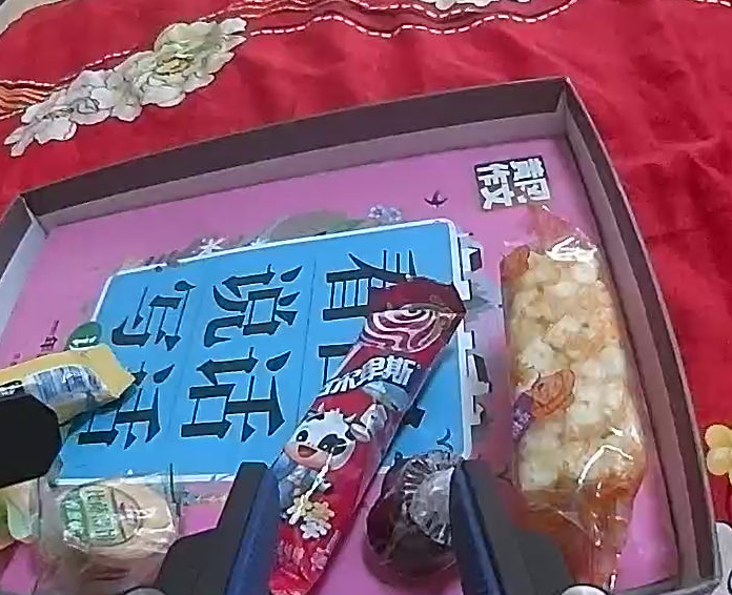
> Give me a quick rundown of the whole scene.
A shallow open box sits on a red cloth with floral decoration, and its pink base has a blue panel with large Chinese characters. Several wrapped snacks lie inside, including a red packet with a cartoon panda and a clear pack of pale chunky pieces. Dark gripper fingers reach in from the bottom edge.
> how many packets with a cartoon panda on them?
Just one
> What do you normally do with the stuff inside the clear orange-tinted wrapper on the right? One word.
Eat
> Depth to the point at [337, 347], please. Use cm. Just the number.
23.7
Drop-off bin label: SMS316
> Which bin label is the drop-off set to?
The drop-off bin label is SMS316.
